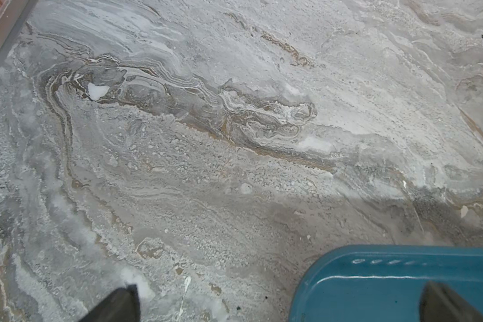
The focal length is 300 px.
In this picture, the storage box at pixel (x=360, y=320) is left of the gripper or right?
[a] left
[b] right
b
Report the storage box at pixel (x=360, y=320)'s offset above or below the gripper's aim line in the tool frame.
[a] 5.8 in up
[b] 5.8 in down
b
If we only count the gripper's forward direction, how far is the storage box at pixel (x=360, y=320) from the fingertips?
[a] 0.6 in
[b] 3.3 in
[c] 1.8 in
[d] 1.0 in
b
